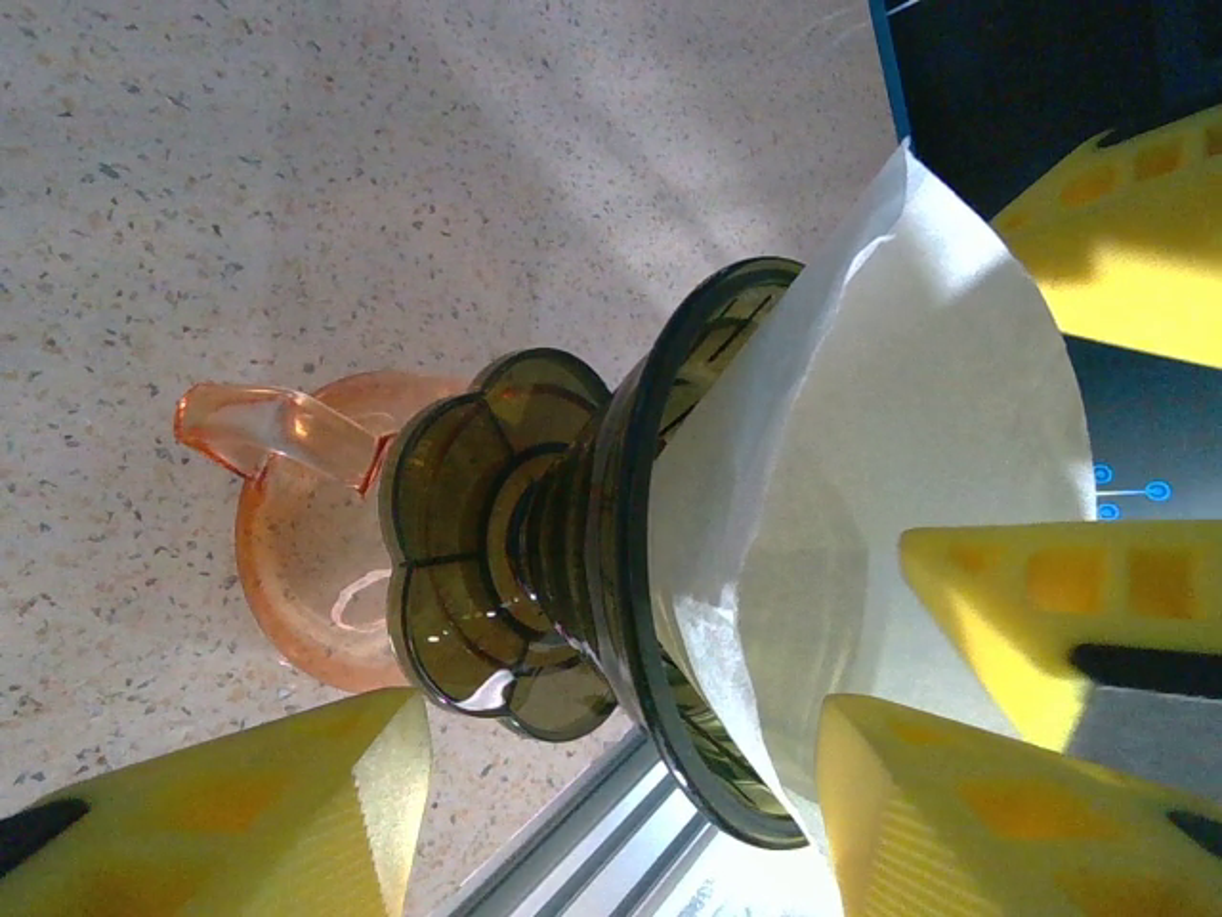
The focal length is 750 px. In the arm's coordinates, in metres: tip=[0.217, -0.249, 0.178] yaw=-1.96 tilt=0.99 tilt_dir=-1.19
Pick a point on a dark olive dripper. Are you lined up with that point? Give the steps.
Dark olive dripper: at (535, 554)
Going straight down, the gripper lands at: (184, 639)
Gap right in the image ≈ 0.036 m
Gap up in the image ≈ 0.023 m
Image right, in the arm's axes = (cos(yaw), sin(yaw)) = (cos(-1.96), sin(-1.96)) = (-0.379, -0.925)
Image up, in the arm's axes = (-sin(yaw), cos(yaw)) = (0.925, -0.379)
Move = gap right · image right + gap up · image up = 0.036 · (-0.379, -0.925) + 0.023 · (0.925, -0.379) = (0.008, -0.042) m
Goal = tip + move = (0.217, -0.249) + (0.008, -0.042) = (0.225, -0.291) m
Length of the move = √(0.008² + (-0.042)²) = 0.043 m
Lined up (within 0.02 m)? 0.043 ≥ 0.02, so no
